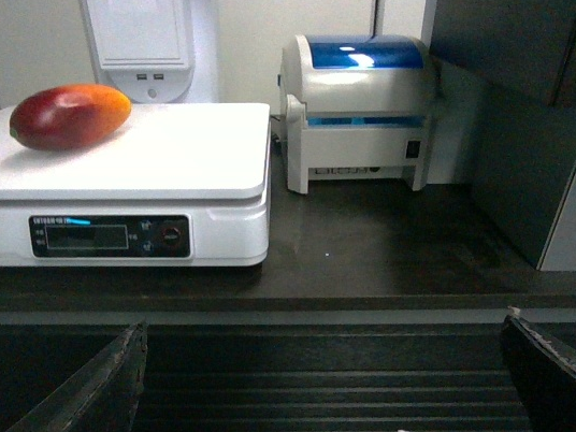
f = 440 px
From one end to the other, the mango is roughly 0.107 meters.
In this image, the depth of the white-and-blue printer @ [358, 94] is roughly 0.479 meters.
